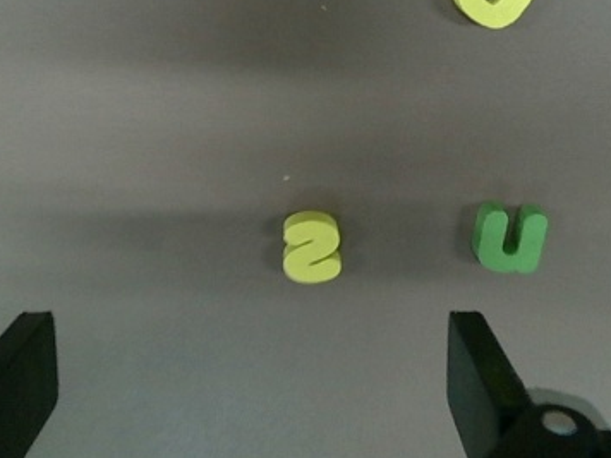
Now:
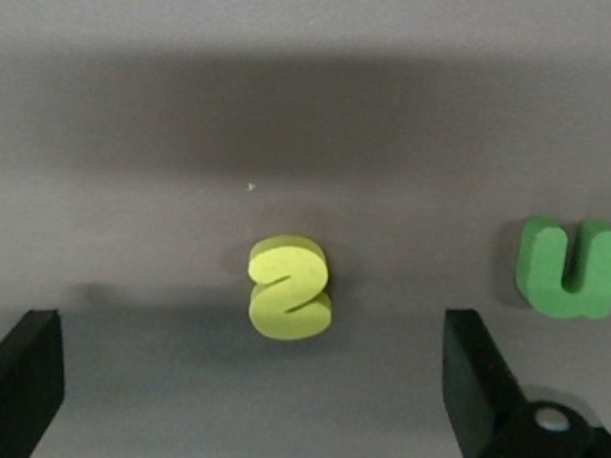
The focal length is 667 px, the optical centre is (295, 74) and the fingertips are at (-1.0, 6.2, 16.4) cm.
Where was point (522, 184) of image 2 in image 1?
[479, 177]
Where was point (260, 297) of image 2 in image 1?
[291, 254]
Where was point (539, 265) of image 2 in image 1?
[487, 235]
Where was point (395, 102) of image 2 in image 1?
[392, 118]
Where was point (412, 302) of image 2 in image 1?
[398, 257]
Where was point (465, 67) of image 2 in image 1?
[442, 98]
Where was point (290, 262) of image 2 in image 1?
[313, 231]
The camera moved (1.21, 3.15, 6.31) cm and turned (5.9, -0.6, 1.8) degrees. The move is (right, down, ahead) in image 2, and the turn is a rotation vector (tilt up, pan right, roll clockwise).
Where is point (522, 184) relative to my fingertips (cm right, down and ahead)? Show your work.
Same point in image 1: (479, 177)
Lens distortion: small
With the camera's turn undone = (479, 177) rotated by (-5.9, 0.6, -1.8) degrees = (495, 243)
Shift in y = 243 - 184 = 59 px
Pixels from centre = 243 - 74 = 169 px
Depth = (focal length × move down - pixels from centre × move ahead) / shift = (667 × 3.15 - 169 × 6.31) / 59 = (2101.05 - 1066.39) / 59 = 1034.66 / 59 = 17.5 cm
Right of the camera = (x - centre x) × depth / focal length = (522 - 295) × 17.5 / 667 = 6.0 cm
Down from the camera = (y - centre y) × depth / focal length = (184 - 74) × 17.5 / 667 = 2.9 cm
From the fingertips = (right, down, depth) - fingertips = (6.0, 2.9, 17.5) - (-1.0, 6.2, 16.4) = (7.0, -3.3, 1.1) cm
Would closing now pinch that exact spot? no
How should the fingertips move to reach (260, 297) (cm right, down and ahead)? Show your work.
Same point in image 1: (291, 254)
Lens distortion: small
With the camera's turn undone = (291, 254) rotated by (-5.9, 0.6, -1.8) degrees = (305, 330)
Shift in x = 305 - 260 = 45 px
Pixels from centre = 305 - 295 = 10 px
Depth = (focal length × move right - pixels from centre × move ahead) / shift = (667 × 1.21 - 10 × 6.31) / 45 = (807.07 - 63.1) / 45 = 743.97 / 45 = 16.5 cm
Right of the camera = (x - centre x) × depth / focal length = (260 - 295) × 16.5 / 667 = -0.9 cm
Down from the camera = (y - centre y) × depth / focal length = (297 - 74) × 16.5 / 667 = 5.5 cm
From the fingertips = (right, down, depth) - fingertips = (-0.9, 5.5, 16.5) - (-1.0, 6.2, 16.4) = (0.1, -0.7, 0.1) cm
Would closing now pinch that exact spot? yes
